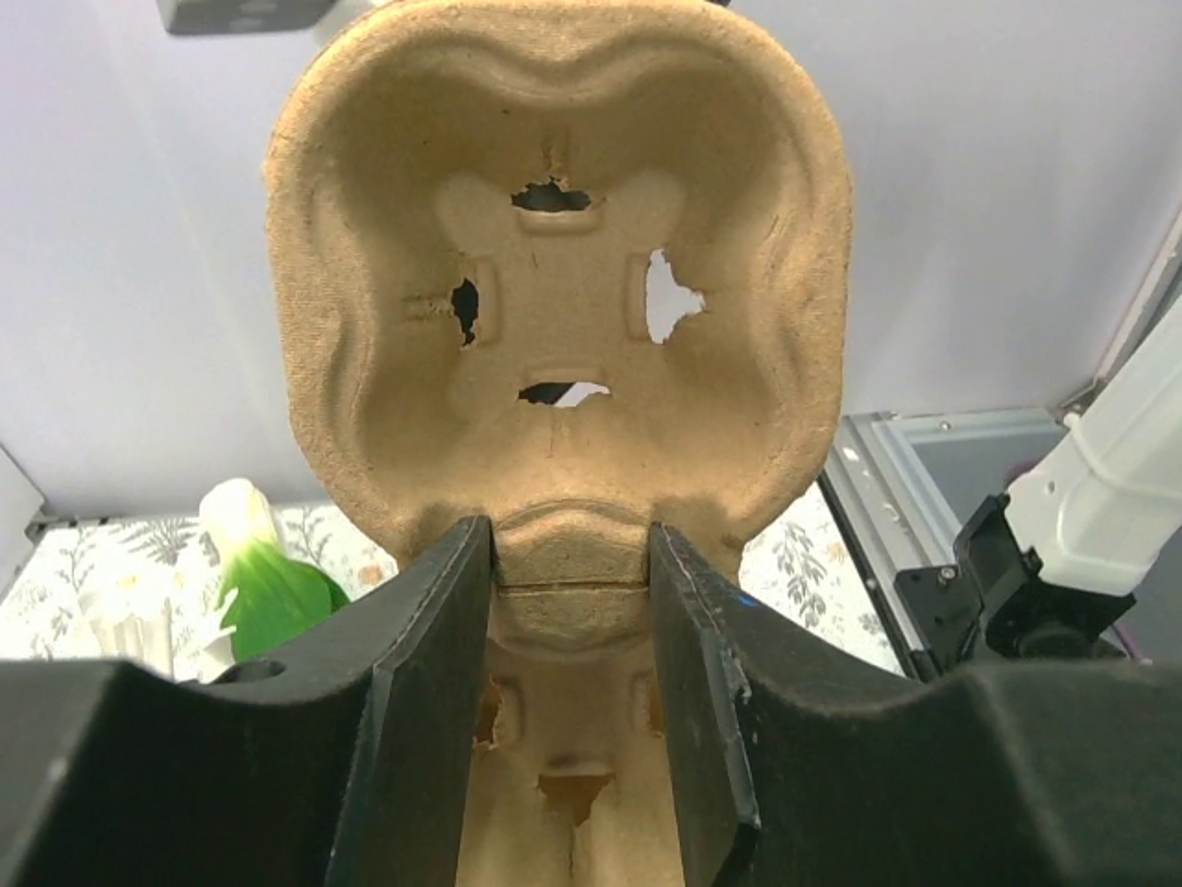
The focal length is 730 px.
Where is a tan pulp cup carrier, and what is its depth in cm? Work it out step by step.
Position in the image: (503, 156)
Endpoints: (301, 443), (828, 443)
Apparent size = 828 - 301 = 527 px
Real size: about 10.0 cm
Depth = focal length * real size / apparent size = 730 * 10.0 / 527 = 13.9 cm
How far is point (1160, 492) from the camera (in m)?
0.344
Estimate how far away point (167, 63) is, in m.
0.473
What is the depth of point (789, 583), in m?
0.572
